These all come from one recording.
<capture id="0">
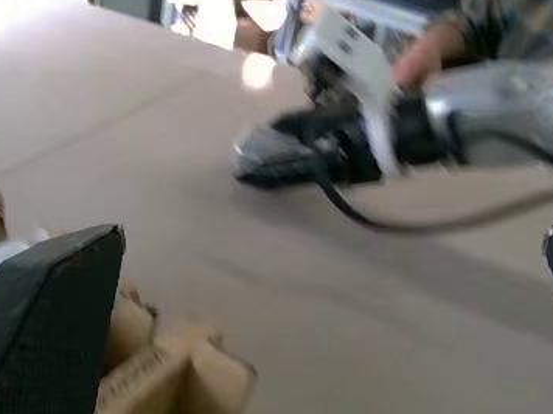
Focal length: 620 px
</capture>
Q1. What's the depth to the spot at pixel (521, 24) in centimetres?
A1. 101.5 cm

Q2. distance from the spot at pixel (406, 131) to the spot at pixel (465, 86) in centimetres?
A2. 4.2 cm

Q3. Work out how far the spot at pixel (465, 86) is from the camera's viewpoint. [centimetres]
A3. 36.0 cm

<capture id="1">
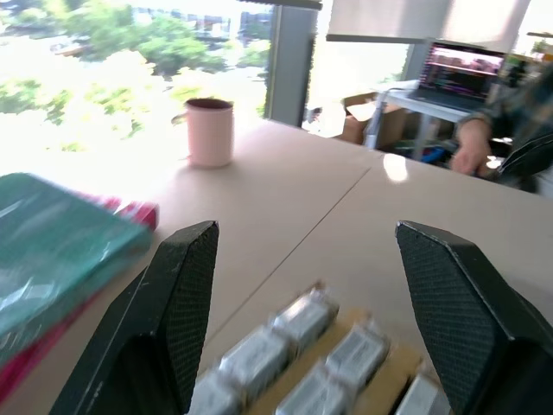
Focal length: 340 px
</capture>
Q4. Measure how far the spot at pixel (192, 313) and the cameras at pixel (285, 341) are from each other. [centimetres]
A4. 15.6 cm

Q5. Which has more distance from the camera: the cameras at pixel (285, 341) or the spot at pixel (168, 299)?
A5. the cameras at pixel (285, 341)

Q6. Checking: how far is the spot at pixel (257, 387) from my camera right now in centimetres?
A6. 19.4 cm

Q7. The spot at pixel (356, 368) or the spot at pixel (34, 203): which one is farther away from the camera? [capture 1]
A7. the spot at pixel (34, 203)

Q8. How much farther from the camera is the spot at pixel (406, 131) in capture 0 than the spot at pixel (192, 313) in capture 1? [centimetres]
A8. 29.5 cm

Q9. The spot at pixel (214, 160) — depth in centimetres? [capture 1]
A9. 55.1 cm

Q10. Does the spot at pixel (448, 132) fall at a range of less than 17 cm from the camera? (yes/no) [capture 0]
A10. no

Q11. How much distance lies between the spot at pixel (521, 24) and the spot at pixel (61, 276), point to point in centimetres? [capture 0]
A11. 107.9 cm

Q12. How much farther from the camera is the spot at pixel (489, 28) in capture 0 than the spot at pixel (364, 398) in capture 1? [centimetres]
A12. 89.7 cm

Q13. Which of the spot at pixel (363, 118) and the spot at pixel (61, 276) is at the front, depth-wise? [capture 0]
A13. the spot at pixel (61, 276)

